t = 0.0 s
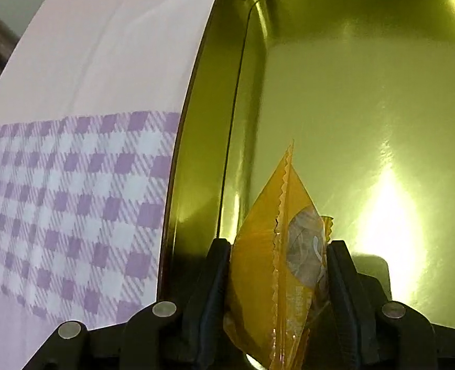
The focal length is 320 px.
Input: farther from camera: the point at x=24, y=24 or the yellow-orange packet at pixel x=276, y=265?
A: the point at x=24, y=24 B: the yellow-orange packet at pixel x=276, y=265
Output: A
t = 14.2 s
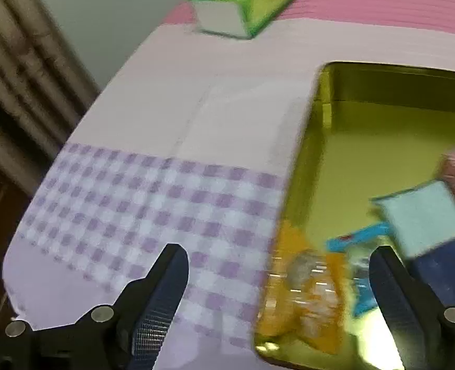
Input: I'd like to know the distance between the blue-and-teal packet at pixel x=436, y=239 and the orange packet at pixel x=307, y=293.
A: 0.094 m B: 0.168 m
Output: A
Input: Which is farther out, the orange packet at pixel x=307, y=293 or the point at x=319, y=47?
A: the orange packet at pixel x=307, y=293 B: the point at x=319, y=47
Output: B
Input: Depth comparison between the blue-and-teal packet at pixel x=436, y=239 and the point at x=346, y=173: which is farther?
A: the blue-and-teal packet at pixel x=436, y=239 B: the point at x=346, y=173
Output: B
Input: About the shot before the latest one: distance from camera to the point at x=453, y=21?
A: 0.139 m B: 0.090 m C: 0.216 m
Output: A
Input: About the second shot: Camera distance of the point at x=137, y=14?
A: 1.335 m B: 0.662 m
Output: B
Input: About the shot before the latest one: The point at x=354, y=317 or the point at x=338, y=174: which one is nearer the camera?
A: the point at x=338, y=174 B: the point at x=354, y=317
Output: B
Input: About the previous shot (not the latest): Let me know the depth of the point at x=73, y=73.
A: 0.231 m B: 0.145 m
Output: A
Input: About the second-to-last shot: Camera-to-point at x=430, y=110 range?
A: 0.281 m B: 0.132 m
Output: B
